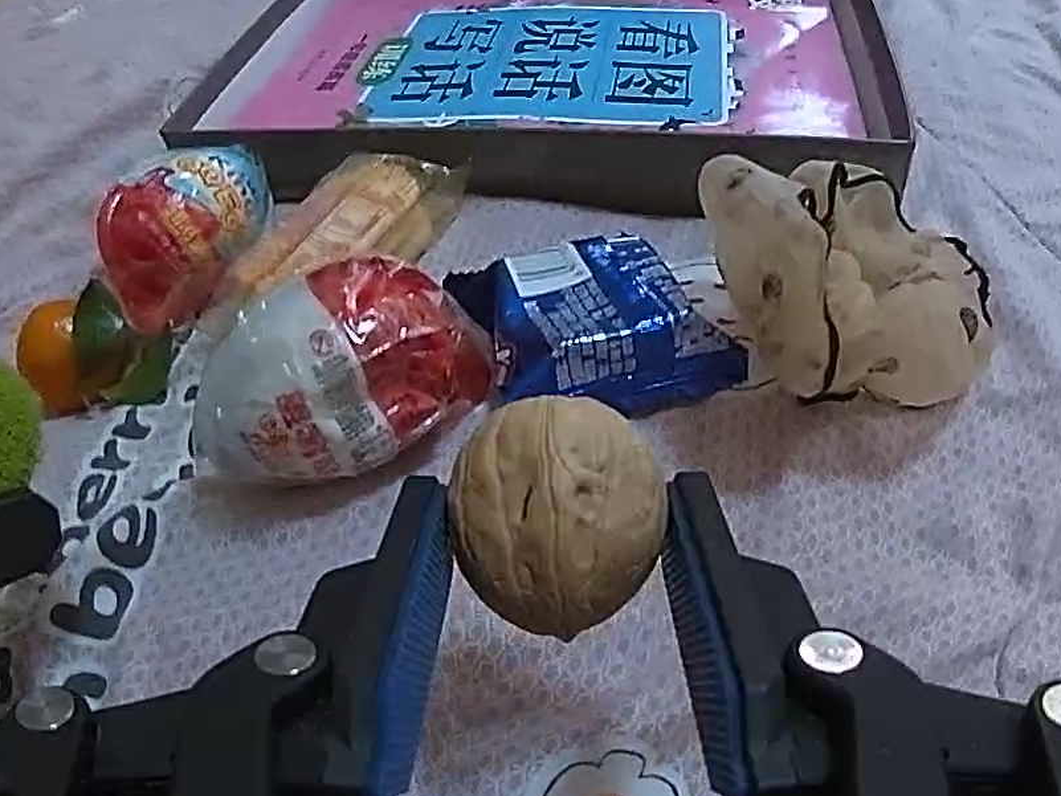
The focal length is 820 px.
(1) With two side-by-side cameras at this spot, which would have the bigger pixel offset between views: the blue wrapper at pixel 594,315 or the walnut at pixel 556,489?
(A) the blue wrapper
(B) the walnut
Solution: B
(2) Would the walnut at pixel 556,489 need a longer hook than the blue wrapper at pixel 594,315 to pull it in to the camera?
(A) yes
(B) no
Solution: B
